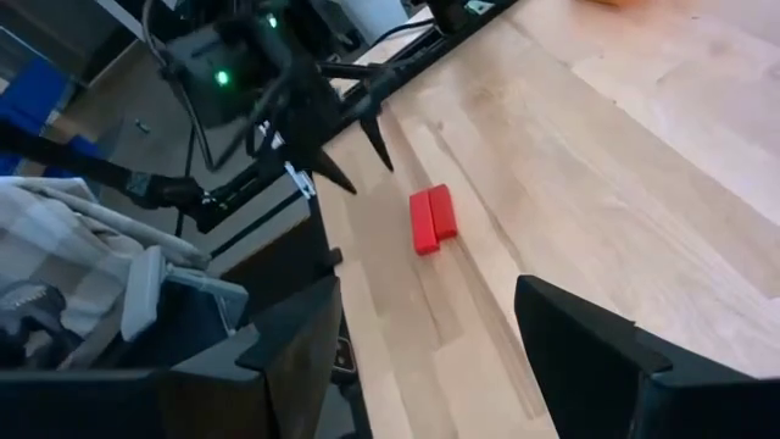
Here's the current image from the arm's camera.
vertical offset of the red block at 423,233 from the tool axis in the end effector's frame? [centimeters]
Move the gripper 13.2 cm down.
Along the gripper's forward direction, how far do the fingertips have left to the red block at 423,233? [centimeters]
About 36.4 cm, forward only.
